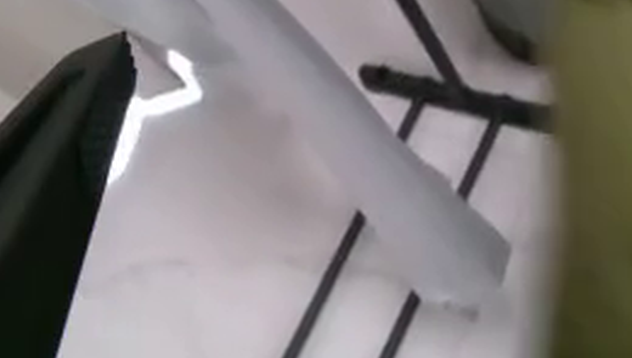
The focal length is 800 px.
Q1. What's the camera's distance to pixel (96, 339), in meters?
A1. 1.382 meters

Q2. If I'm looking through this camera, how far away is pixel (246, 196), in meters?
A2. 1.372 meters

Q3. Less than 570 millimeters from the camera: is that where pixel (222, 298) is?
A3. Nope

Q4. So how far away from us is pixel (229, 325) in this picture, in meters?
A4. 1.280 meters

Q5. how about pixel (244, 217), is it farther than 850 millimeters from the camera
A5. Yep

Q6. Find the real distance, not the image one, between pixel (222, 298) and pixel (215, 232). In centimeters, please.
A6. 11.9 centimeters

